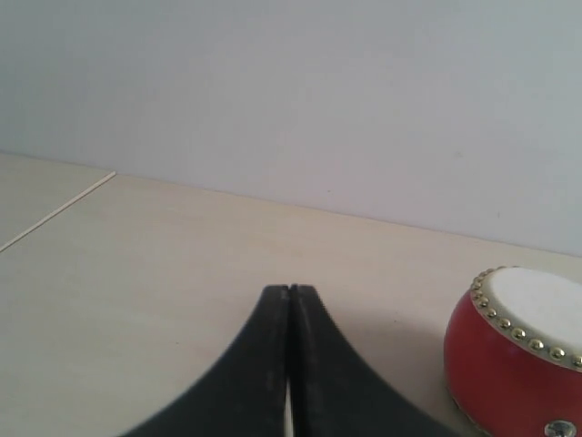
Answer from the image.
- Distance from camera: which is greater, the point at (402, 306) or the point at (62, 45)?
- The point at (62, 45)
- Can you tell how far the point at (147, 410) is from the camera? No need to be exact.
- 338 mm
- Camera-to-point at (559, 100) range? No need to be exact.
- 575 mm
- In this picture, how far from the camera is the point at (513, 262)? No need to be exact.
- 623 mm
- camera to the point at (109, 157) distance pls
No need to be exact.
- 716 mm
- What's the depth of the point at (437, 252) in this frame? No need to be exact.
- 624 mm
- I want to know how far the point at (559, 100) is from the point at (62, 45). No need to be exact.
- 674 mm
